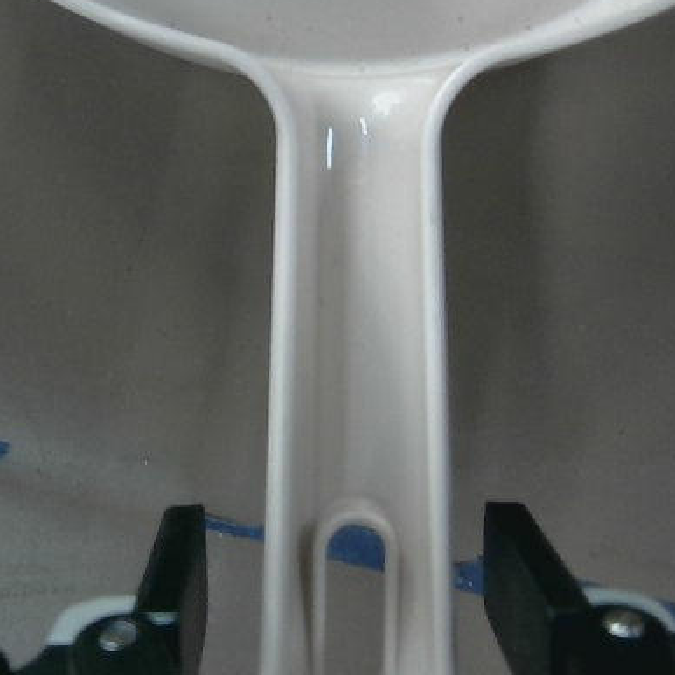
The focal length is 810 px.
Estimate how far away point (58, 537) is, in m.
0.214
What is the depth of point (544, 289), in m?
0.209
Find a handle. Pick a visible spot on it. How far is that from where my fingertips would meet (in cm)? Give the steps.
Where the fingertips would meet: pixel (341, 550), depth ~ 16.0 cm
Handle: pixel (357, 338), depth ~ 13.9 cm
Ahead = object depth - fingertip depth = 13.9 - 16.0 = -2.1 cm
Right of the fingertips ~ 0.1 cm
Down from the fingertips ~ -4.4 cm
Straight-line distance = sqrt(ahead**2 + right**2 + down**2) = sqrt((-2.1)**2 + 0.1**2 + (-4.4)**2) = 4.9 cm
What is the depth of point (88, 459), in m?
0.214
